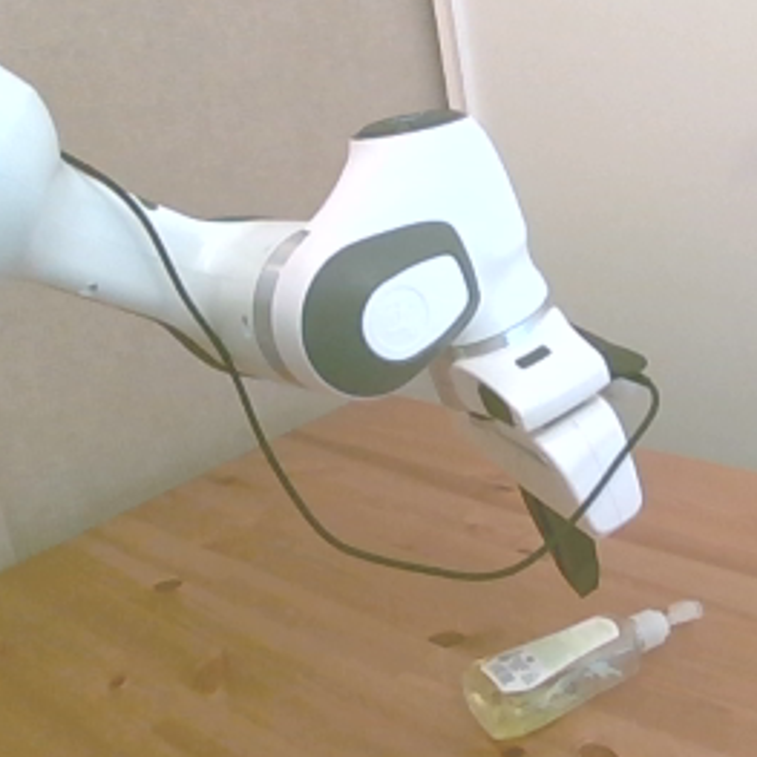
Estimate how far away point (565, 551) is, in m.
0.751
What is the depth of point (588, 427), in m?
0.649
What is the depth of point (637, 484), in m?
0.661
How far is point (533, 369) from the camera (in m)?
0.655
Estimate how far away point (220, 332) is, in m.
0.646
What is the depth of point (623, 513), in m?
0.659
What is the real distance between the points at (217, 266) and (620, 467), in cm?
25.7
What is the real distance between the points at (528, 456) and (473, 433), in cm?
9.2
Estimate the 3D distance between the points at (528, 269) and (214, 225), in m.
0.185
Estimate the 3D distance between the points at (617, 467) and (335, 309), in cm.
19.0
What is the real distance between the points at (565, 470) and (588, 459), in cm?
1.5
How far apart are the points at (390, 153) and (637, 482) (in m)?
0.235
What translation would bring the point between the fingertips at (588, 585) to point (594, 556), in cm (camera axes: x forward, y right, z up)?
-1.7, 0.3, 2.4
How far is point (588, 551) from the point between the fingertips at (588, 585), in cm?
3.7
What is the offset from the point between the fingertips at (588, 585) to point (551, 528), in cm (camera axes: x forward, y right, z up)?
-2.9, -2.6, 4.6
